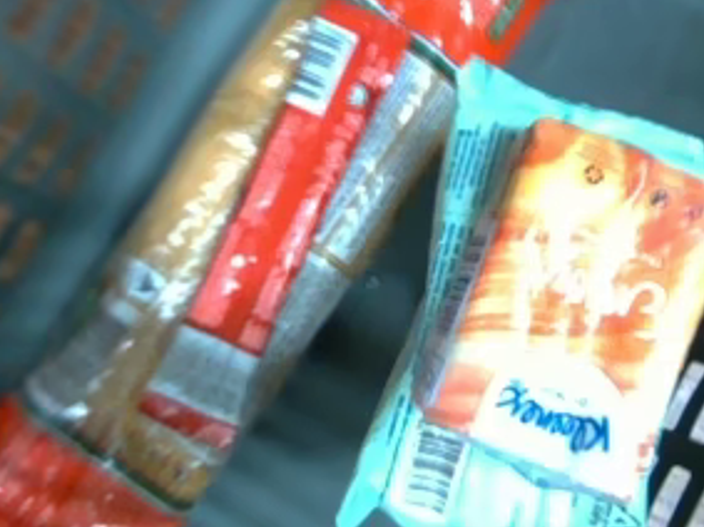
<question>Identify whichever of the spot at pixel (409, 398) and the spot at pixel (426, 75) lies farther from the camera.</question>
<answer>spot at pixel (426, 75)</answer>
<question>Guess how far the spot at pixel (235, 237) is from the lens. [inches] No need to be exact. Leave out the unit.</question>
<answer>11</answer>
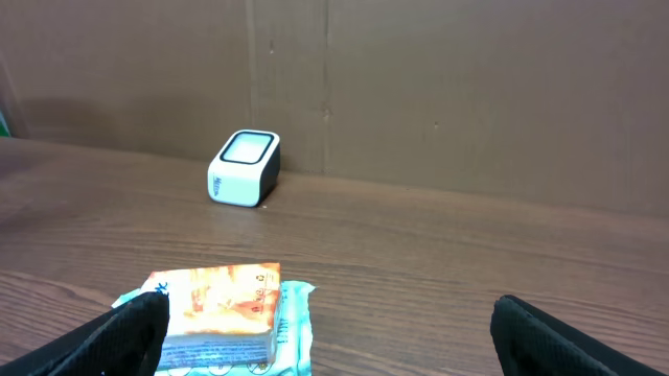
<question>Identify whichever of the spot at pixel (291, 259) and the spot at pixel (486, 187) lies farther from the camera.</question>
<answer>spot at pixel (486, 187)</answer>
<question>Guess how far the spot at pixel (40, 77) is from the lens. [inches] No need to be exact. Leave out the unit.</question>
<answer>29</answer>
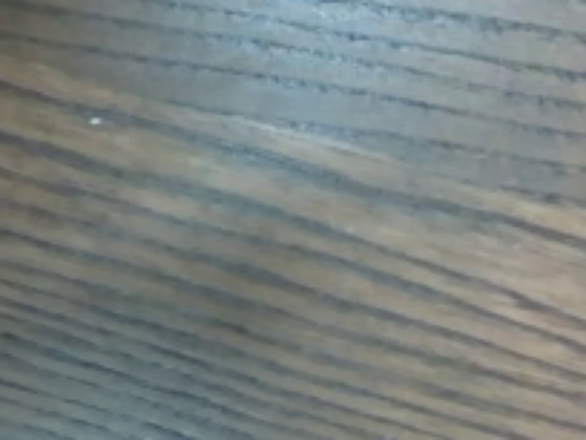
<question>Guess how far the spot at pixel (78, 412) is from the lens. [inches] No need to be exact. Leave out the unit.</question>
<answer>7</answer>
